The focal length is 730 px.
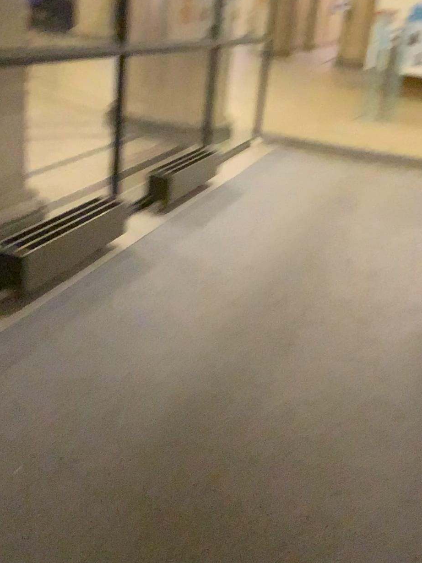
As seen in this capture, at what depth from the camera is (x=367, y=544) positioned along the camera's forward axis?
2.25 metres

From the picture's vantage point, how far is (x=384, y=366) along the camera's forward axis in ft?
11.1

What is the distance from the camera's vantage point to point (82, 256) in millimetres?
4088

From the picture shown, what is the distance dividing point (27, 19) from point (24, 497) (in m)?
2.97

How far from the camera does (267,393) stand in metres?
3.06

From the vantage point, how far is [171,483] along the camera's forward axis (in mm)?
2436

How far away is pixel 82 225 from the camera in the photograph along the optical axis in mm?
4083

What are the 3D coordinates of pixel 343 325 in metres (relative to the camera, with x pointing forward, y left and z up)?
(3.78, -0.69, -0.23)

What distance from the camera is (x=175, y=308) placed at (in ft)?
12.4

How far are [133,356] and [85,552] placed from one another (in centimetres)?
123

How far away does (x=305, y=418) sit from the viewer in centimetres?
291

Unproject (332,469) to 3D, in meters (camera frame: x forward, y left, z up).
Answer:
(2.60, -0.43, -0.67)

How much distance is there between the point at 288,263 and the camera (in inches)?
180

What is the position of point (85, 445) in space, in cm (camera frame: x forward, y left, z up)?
(258, 44, -58)

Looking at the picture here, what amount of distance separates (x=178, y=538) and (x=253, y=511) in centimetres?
28
